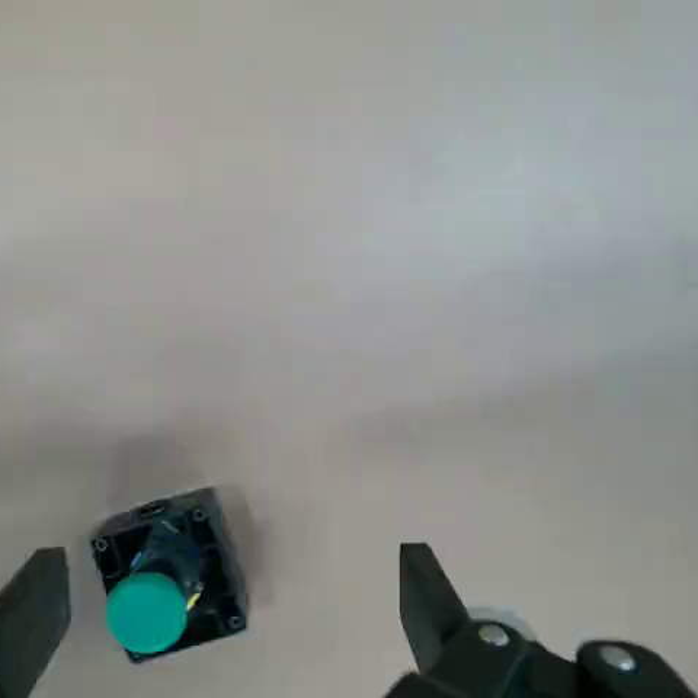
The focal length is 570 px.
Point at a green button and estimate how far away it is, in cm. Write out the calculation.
Position in the image: (147, 607)
Edge pixels: (106, 613), (186, 613)
Size in the image = 186 − 106 = 80 px
Physical size ≈ 3.8 cm
Depth = focal length × physical size ÷ size in the image = 570 × 3.8 ÷ 80 = 27.1 cm
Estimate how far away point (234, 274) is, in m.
0.340
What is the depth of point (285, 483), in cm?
34.4
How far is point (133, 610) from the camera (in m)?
0.267
